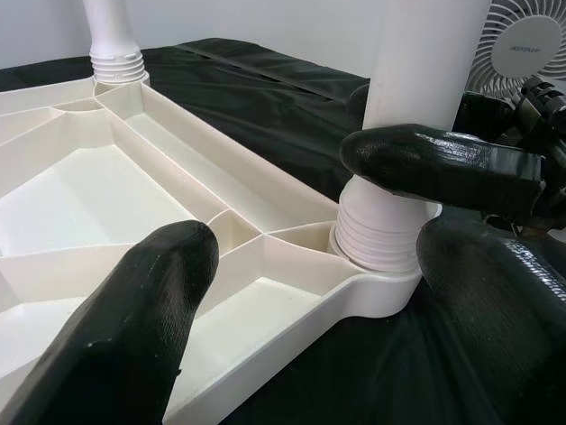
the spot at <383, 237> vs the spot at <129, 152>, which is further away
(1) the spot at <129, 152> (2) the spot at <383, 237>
1

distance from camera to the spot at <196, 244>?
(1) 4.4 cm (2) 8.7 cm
2

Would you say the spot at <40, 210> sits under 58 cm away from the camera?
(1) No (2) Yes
2

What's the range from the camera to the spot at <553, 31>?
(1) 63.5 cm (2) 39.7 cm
2

